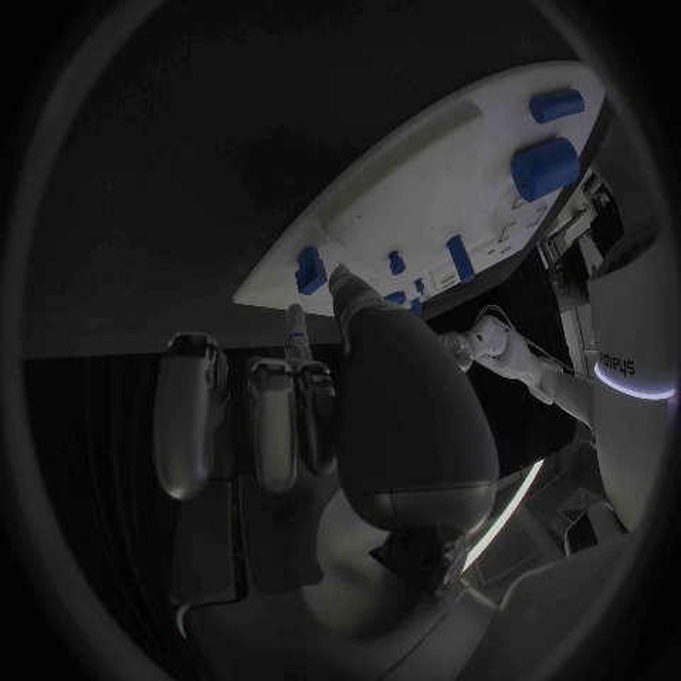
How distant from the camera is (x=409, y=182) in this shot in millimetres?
90

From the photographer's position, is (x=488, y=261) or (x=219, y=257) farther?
(x=488, y=261)

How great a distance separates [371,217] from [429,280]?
23.4 centimetres

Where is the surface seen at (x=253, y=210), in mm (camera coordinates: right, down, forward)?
(-51, -64, 101)

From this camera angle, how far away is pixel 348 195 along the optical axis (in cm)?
9.8

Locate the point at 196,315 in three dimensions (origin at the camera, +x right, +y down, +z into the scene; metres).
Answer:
(-0.150, -0.021, 0.172)

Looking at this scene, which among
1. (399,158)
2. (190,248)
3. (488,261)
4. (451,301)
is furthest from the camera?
(451,301)

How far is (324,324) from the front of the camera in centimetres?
33.9

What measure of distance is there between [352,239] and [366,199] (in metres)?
0.031

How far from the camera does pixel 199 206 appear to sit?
0.082 m

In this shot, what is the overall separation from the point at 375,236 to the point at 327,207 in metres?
0.042

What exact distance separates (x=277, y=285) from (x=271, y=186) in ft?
0.295

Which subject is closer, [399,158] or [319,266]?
[399,158]

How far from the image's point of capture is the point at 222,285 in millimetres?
151

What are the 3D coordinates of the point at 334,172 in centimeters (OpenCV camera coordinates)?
(-0.1, -7.9, 9.6)

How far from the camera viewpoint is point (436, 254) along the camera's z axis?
0.182 m

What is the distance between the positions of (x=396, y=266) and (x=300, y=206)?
89 millimetres

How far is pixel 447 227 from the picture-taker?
0.142 m

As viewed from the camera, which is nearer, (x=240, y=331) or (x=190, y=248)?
(x=190, y=248)

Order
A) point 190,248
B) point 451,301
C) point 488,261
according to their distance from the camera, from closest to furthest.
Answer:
point 190,248
point 488,261
point 451,301

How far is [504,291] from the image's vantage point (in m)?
1.077

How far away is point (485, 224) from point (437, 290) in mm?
172

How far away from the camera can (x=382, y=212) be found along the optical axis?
0.109 metres
